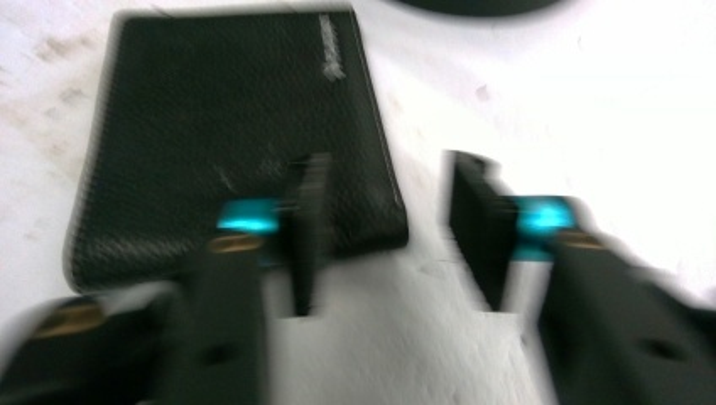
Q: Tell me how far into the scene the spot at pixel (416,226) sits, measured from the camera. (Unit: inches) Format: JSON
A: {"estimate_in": 4.9}
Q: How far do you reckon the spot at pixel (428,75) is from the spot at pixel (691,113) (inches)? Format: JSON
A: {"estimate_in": 4.4}
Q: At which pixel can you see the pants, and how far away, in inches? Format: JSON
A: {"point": null, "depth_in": null}
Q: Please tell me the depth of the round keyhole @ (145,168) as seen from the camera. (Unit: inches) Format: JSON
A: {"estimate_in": null}
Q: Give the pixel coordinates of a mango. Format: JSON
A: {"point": null}
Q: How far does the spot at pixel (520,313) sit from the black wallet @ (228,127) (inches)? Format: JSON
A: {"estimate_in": 4.5}
